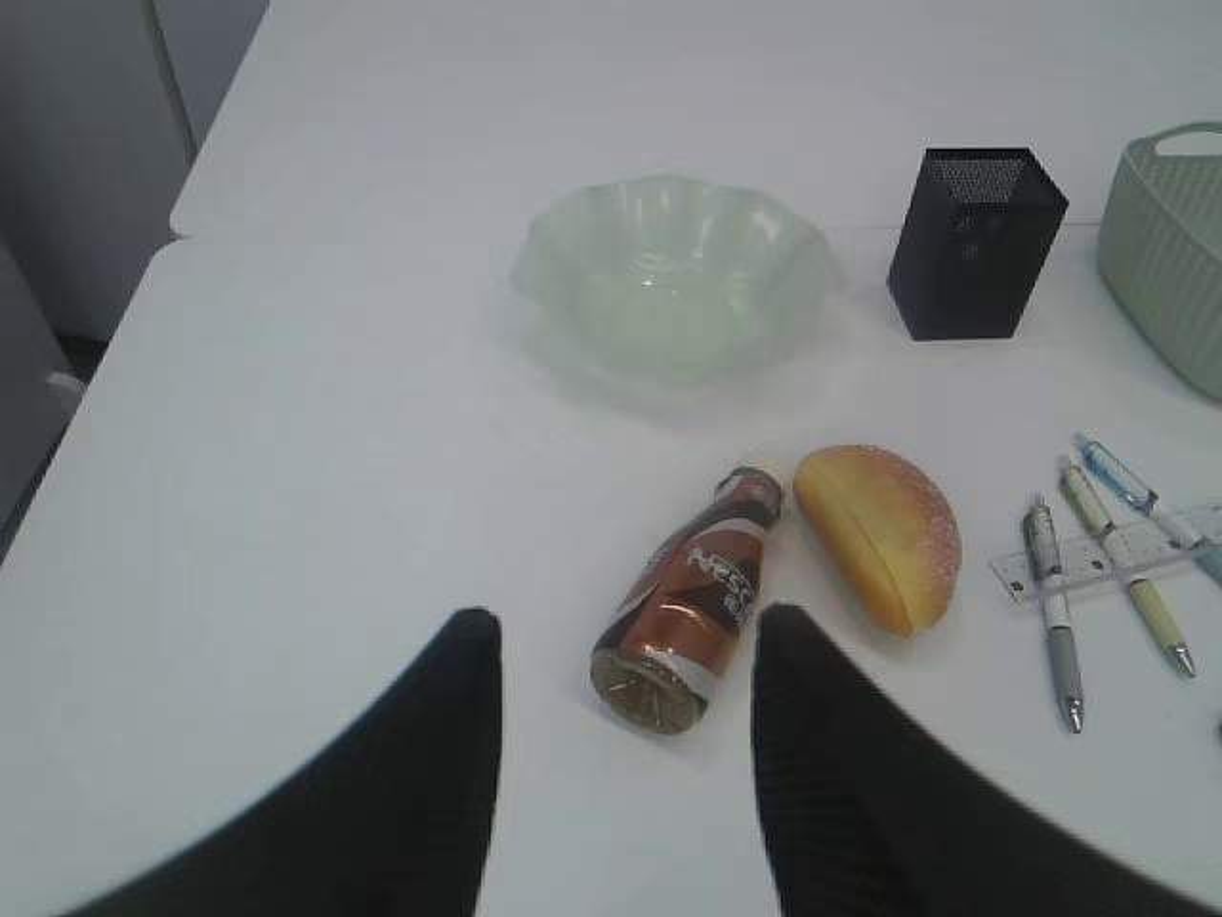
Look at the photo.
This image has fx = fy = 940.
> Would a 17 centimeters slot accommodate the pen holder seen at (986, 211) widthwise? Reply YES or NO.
YES
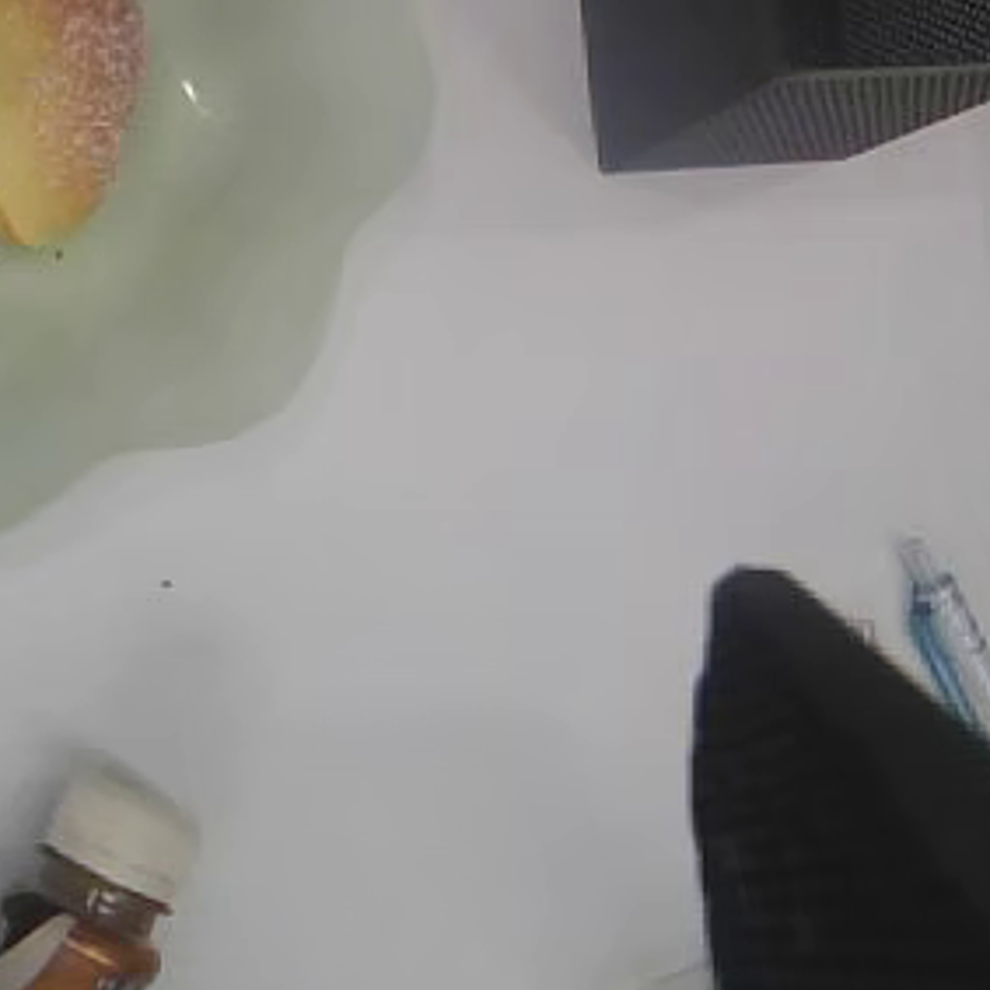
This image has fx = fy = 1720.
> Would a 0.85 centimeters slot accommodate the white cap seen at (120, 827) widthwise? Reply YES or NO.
NO
